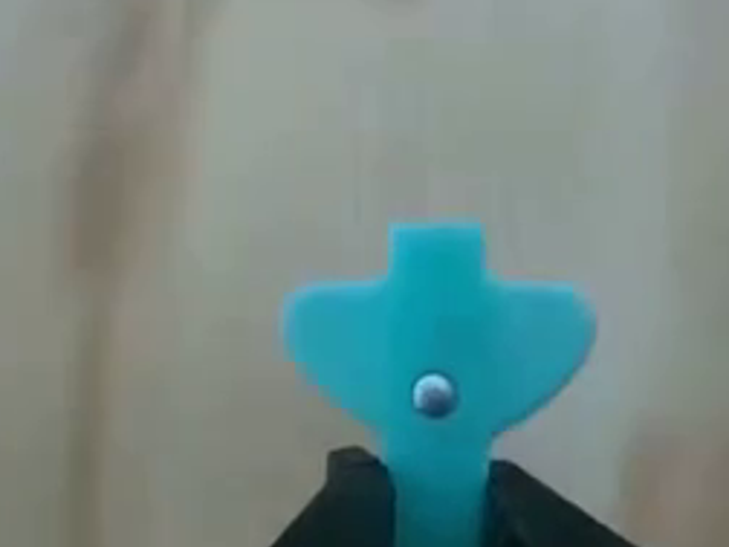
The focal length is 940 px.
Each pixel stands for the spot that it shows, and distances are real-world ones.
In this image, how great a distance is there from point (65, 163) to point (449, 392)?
0.12m

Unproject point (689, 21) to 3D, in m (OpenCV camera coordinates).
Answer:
(0.065, -0.050, 0.191)

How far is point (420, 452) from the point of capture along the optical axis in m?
0.10

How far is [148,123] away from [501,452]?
0.09 m

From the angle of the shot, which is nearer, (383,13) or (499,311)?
(499,311)

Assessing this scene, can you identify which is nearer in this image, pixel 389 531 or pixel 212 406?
pixel 389 531

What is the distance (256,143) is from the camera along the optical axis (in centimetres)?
18.6

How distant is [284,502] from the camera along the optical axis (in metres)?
0.17

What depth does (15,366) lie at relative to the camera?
0.18 meters

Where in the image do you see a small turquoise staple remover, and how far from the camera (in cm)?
(435,397), 9.4 cm

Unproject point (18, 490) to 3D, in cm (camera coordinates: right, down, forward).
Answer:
(-6.6, 4.1, 17.4)

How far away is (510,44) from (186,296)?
81mm

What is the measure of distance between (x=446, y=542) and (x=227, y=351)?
0.297 feet

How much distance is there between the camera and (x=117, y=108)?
18.7cm

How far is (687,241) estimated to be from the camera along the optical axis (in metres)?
0.18

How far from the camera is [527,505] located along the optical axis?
90mm

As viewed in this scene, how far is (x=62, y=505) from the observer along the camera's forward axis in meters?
0.17
